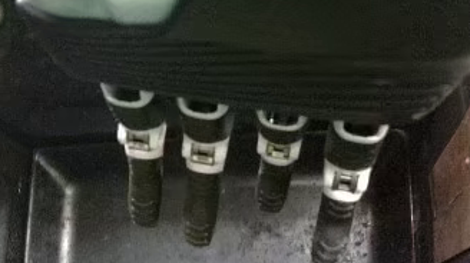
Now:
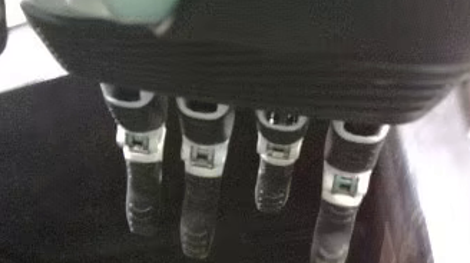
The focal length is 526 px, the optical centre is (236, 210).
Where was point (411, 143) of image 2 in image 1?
out of view
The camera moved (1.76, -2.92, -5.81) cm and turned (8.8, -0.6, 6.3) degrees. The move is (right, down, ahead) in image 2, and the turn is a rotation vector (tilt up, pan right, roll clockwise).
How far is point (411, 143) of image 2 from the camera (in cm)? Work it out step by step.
Match in image 1: out of view, so can't triangulate
Estimated depth ≈ 16.6 cm
